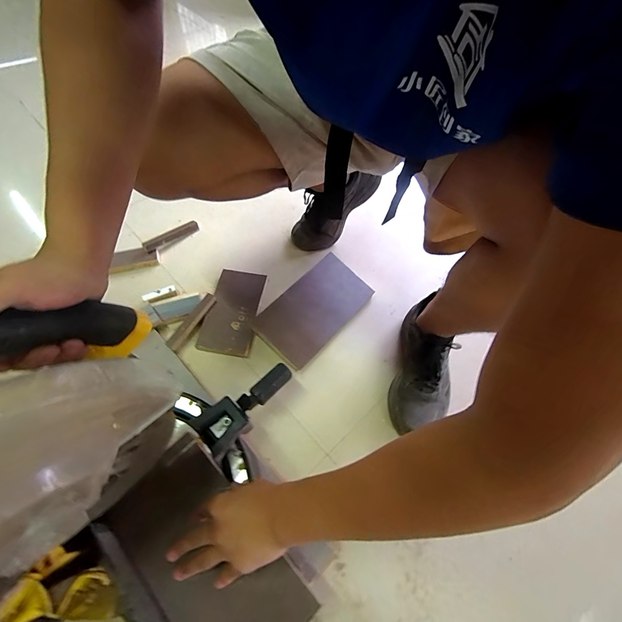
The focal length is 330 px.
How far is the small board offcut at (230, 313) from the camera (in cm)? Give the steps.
Edge pixels: (239, 271), (222, 354)
Real size: about 18.6 cm
Size in pixels = sqrt((239 - 222)^2 + (354 - 271)^2) = 85 px
Distance = focal length * real size / size in pixels = 330 * 18.6 / 85 = 72.2 cm
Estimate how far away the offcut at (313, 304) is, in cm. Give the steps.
Edge pixels: (273, 349), (352, 270)
Real size: about 24.2 cm
Size in pixels = sqrt((352 - 273)^2 + (349 - 270)^2) = 112 px
Distance = focal length * real size / size in pixels = 330 * 24.2 / 112 = 71.3 cm
